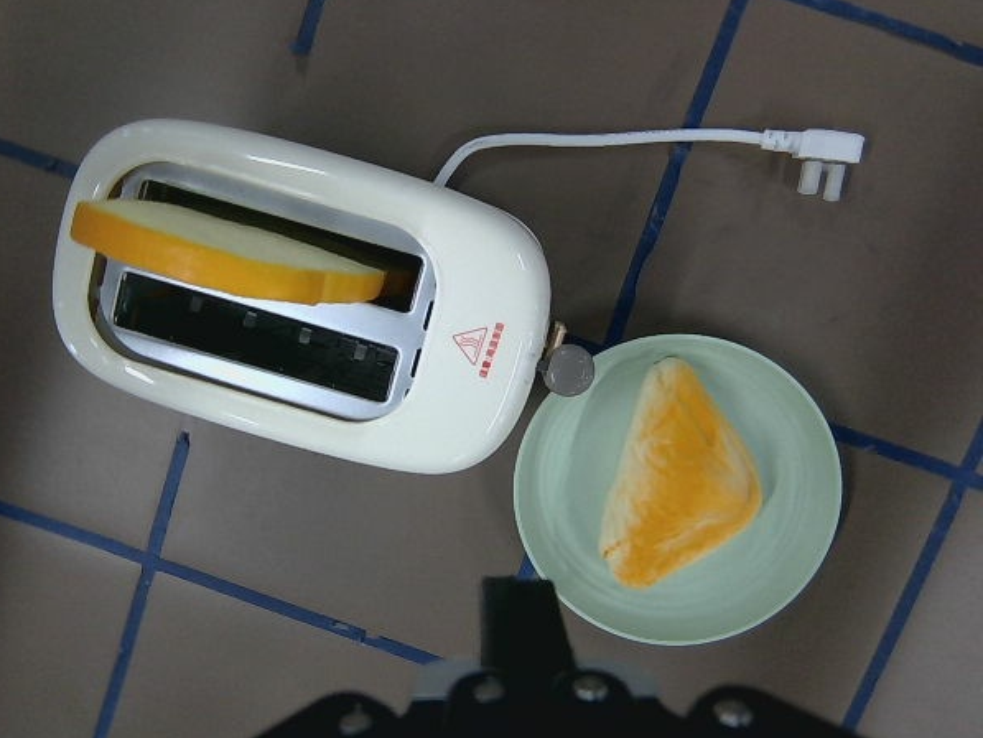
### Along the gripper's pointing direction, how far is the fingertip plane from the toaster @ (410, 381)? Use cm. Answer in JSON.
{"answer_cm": 18}

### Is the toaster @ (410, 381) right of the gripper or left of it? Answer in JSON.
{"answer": "left"}

